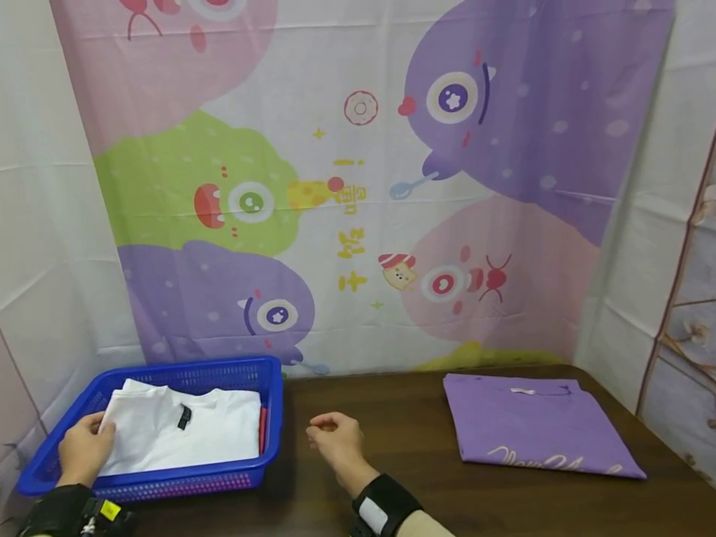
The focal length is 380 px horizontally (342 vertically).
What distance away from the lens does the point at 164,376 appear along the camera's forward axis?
72.4 centimetres

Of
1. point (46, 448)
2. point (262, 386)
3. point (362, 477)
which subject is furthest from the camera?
point (262, 386)

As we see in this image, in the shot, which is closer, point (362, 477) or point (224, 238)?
point (362, 477)

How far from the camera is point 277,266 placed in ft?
2.356

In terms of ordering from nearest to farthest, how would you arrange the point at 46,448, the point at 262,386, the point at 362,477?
1. the point at 362,477
2. the point at 46,448
3. the point at 262,386

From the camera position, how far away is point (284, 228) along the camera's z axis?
68.5 cm

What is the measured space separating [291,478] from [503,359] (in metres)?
0.550

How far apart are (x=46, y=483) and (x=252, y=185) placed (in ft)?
1.876

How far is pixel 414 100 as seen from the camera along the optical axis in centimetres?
62.7

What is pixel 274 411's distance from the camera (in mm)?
596

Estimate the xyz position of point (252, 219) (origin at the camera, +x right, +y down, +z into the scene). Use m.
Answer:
(-0.193, -0.100, 0.670)

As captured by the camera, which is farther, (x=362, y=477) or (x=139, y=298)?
(x=139, y=298)

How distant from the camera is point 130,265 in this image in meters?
0.699

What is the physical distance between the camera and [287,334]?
0.786 meters

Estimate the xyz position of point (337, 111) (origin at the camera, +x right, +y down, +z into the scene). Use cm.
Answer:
(-3.5, -28.8, 62.1)

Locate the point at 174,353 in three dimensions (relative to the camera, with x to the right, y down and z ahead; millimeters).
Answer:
(-391, 201, 768)

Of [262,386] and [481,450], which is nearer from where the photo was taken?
[481,450]

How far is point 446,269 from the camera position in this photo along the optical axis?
768mm

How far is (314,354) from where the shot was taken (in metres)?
0.815

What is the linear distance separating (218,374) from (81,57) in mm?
639

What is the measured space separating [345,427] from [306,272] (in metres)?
0.337

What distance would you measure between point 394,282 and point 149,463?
0.541 m

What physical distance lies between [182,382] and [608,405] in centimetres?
81.5
